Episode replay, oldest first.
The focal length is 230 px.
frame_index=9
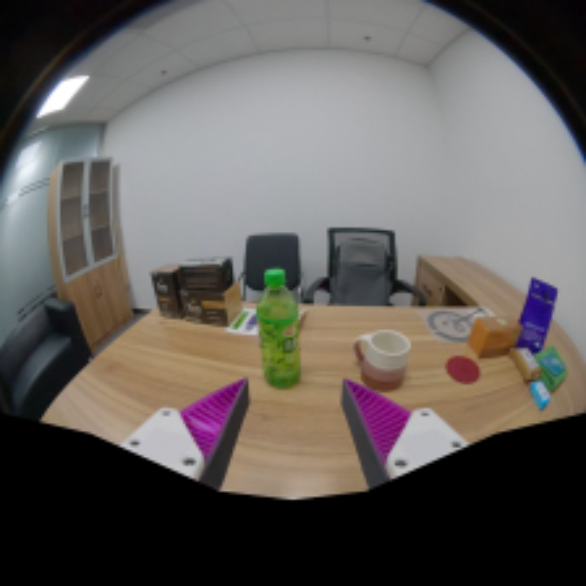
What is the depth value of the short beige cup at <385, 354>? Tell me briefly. About 0.376 m.
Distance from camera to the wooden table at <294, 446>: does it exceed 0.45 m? No.
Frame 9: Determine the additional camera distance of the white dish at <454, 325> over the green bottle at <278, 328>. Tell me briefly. The white dish at <454, 325> is 0.188 m farther back.
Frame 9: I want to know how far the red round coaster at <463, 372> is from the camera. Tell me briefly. 0.400 m.
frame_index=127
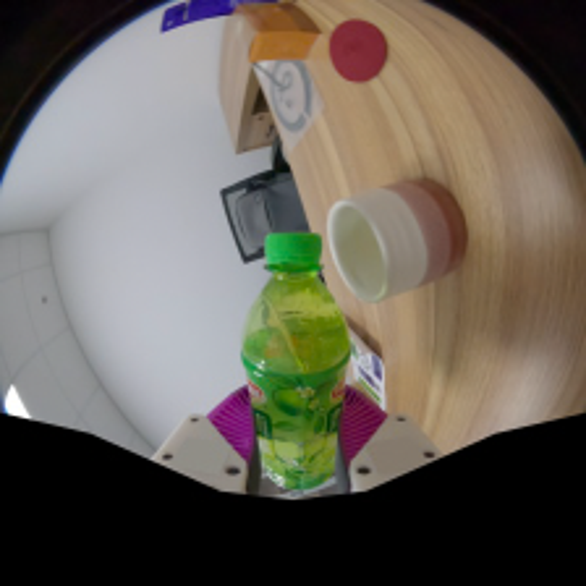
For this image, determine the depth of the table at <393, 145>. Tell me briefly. About 0.160 m.
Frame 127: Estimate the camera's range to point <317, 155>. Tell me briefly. I'd say 0.294 m.
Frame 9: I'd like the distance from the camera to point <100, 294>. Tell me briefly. Maybe 1.851 m.
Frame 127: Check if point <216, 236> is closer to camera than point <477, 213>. No.
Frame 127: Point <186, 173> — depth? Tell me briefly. Close to 1.238 m.
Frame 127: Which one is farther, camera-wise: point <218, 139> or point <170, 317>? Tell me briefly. Point <170, 317>, I'd say.
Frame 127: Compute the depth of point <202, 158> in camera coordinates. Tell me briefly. 1.231 m or so.
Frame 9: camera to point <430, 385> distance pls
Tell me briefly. Somewhere near 0.389 m.
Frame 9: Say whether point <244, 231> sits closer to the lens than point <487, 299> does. No.
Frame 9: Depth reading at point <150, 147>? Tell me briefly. Roughly 1.648 m from the viewpoint.
